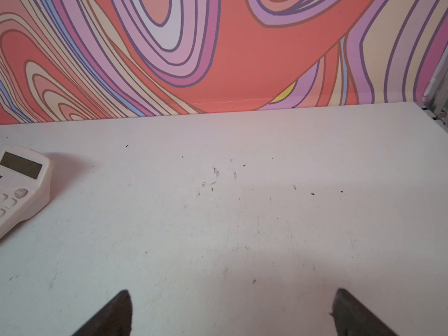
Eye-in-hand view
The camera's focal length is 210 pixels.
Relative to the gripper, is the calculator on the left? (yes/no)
yes
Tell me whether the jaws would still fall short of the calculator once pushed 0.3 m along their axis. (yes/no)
no
